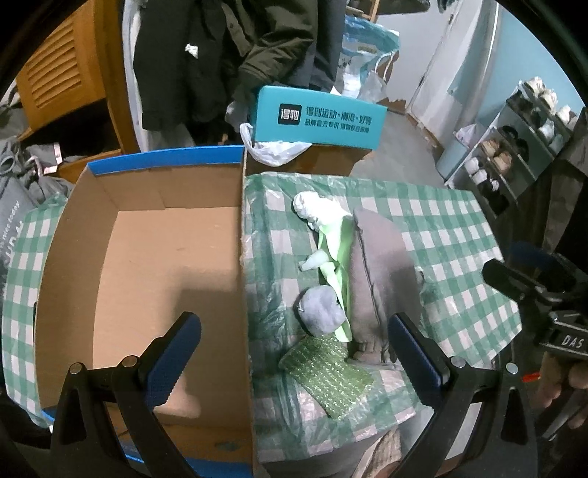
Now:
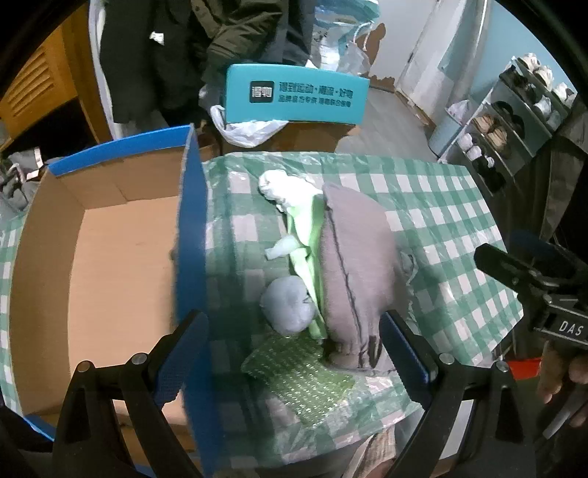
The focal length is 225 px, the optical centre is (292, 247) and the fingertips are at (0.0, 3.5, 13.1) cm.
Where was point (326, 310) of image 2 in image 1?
[352, 315]
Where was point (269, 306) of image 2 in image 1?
[306, 310]
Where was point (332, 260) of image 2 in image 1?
[360, 272]
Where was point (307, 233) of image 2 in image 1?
[336, 249]
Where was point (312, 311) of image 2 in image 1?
[343, 315]
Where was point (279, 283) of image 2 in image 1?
[314, 291]
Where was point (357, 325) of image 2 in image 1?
[380, 328]
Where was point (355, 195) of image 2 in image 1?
[377, 217]
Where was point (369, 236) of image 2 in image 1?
[390, 253]
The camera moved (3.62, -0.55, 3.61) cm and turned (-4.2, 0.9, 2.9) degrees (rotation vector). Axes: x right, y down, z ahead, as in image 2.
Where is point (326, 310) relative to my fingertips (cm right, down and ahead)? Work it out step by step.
In image 1: (352, 315)
Lens distortion: too large to triangulate
Estimated depth ≈ 21.1 cm
Right of the camera = (x - centre x) × depth / focal length = (326 - 292) × 21.1 / 225 = 3.2 cm
Down from the camera = (y - centre y) × depth / focal length = (310 - 247) × 21.1 / 225 = 5.9 cm
From the fingertips = (right, down, depth) - fingertips = (3.2, 5.9, 21.1) - (0.0, 3.5, 13.1) = (3.2, 2.4, 8.0) cm
Between the fingers? no
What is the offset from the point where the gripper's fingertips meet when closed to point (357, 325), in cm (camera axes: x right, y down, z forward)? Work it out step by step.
In image 1: (380, 328)
Lens distortion: too large to triangulate
Estimated depth ≈ 19.4 cm
Right of the camera ≈ 6.0 cm
Down from the camera ≈ 7.2 cm
From the fingertips = (right, down, depth) - fingertips = (6.0, 7.2, 19.4) - (0.0, 3.5, 13.1) = (6.0, 3.7, 6.3) cm
Between the fingers? no
